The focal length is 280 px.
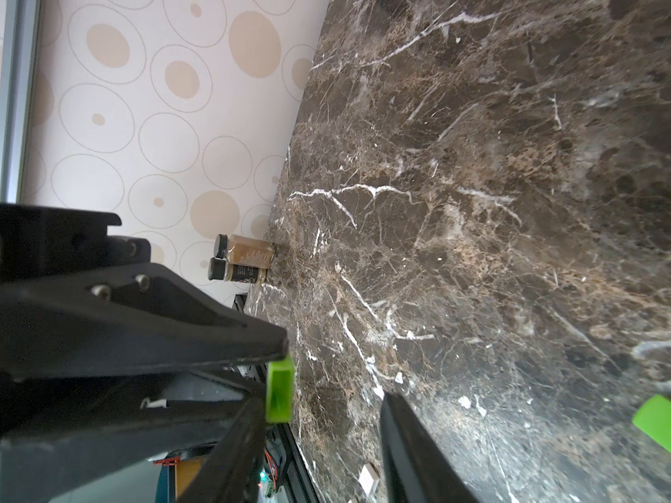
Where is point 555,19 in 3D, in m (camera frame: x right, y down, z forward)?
(0.156, -0.155, 0.206)

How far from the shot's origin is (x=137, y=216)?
552 mm

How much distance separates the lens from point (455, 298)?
234mm

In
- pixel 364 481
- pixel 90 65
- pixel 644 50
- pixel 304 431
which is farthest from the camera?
pixel 90 65

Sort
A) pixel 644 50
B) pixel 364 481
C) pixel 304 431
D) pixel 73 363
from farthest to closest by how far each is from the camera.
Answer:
pixel 304 431
pixel 364 481
pixel 644 50
pixel 73 363

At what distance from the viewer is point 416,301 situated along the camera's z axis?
0.866 ft

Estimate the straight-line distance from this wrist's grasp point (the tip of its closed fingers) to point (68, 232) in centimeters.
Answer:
11.5

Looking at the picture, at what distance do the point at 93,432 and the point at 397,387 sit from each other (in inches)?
9.28

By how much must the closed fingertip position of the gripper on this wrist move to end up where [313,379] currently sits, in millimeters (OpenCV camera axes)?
(-28, 111, 284)

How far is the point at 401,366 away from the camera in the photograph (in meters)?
0.27

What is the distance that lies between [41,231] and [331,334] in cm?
30.4

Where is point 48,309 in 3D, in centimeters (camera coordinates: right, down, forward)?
(-8.0, 1.5, 7.5)

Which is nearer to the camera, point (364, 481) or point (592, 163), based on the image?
point (592, 163)

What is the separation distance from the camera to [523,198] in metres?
0.20

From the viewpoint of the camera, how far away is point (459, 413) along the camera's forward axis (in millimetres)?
217

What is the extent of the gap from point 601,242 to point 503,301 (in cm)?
6.2

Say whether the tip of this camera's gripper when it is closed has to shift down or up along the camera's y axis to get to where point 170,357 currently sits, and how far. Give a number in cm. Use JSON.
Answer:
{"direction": "up", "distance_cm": 1.9}

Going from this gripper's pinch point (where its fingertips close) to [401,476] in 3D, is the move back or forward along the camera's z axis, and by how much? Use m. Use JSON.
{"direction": "back", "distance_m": 0.022}

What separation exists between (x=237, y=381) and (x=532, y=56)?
282 mm

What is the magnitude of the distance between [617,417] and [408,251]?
169 millimetres

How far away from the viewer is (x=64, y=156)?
469mm

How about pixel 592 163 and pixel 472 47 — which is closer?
pixel 592 163

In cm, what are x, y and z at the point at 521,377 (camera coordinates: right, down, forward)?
(12.1, 7.7, 18.8)

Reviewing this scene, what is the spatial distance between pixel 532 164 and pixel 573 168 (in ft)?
0.08

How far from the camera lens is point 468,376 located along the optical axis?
216 millimetres

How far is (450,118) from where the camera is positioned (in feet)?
0.87

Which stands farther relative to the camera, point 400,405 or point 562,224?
point 562,224
